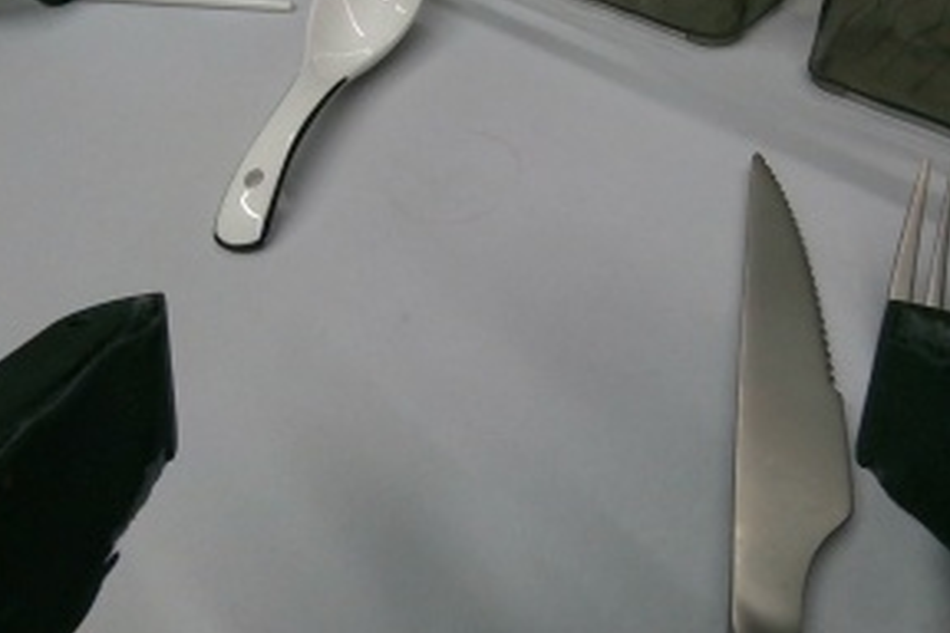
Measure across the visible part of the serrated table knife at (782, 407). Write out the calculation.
Physical span: about 2.0 cm
Edges: (737, 406), (842, 410)
Span in the image = sqrt((842 - 737)^2 + (410 - 406)^2) = 105 px
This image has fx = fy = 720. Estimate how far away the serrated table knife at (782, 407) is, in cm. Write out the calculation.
Distance from the camera = focal length * physical span / span in the image = 720 * 2.0 / 105 = 13.7 cm
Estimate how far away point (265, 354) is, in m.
0.18
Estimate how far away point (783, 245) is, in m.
0.17
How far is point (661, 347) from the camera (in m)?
0.16
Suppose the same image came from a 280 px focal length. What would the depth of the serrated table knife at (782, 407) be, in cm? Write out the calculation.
Distance from the camera = focal length * physical span / span in the image = 280 * 2.0 / 105 = 5.3 cm
